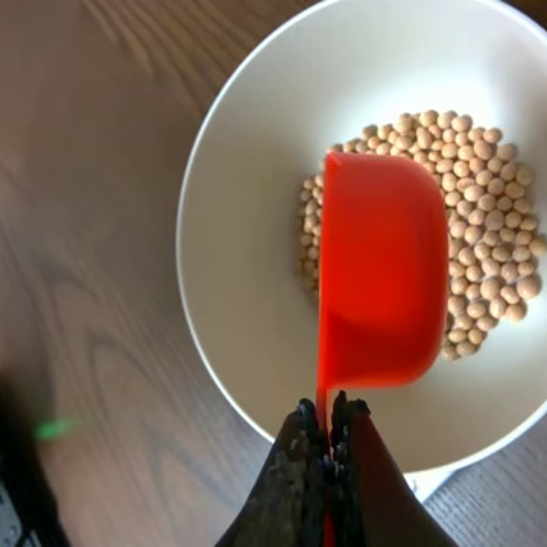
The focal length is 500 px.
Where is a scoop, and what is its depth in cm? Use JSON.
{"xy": [383, 221], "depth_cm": 9.8}
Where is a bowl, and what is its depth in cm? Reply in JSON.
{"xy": [369, 60], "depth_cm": 19.9}
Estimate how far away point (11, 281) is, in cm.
50.9
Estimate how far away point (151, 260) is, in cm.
38.2
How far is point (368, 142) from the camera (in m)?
0.23
